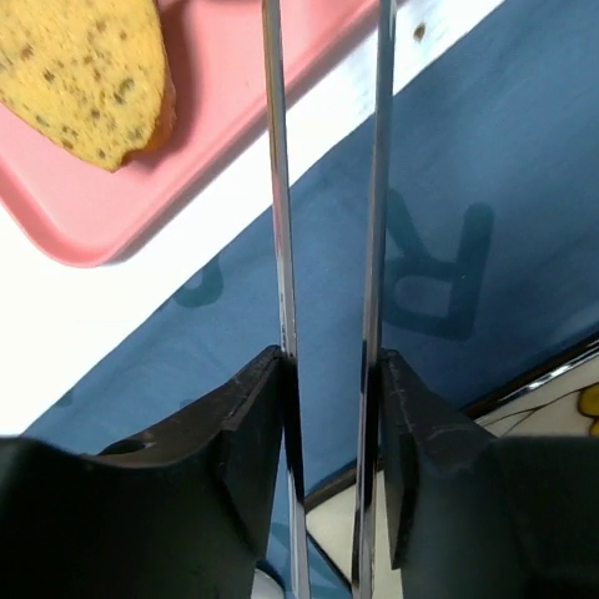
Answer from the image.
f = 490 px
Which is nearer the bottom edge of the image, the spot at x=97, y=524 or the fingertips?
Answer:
the spot at x=97, y=524
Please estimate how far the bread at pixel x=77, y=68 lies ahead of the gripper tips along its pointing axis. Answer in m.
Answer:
0.104 meters
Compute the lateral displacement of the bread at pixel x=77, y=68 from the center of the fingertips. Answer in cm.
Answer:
left 9.9 centimeters
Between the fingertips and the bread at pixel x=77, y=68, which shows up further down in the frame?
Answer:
the fingertips
